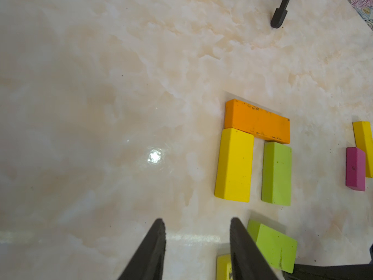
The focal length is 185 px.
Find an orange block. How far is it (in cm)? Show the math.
Position in the image: (256, 121)
Edge pixels: (254, 136), (261, 108)
Apparent size = sqrt((261 - 254)^2 + (136 - 108)^2) = 29 px
Real size: about 3.1 cm
Depth = focal length * real size / apparent size = 185 * 3.1 / 29 = 19.8 cm
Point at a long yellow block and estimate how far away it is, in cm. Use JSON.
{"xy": [365, 149], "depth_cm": 31.6}
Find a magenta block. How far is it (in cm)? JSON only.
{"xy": [355, 169], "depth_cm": 28.8}
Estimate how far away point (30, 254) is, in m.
0.106
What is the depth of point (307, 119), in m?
0.264
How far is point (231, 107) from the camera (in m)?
0.181
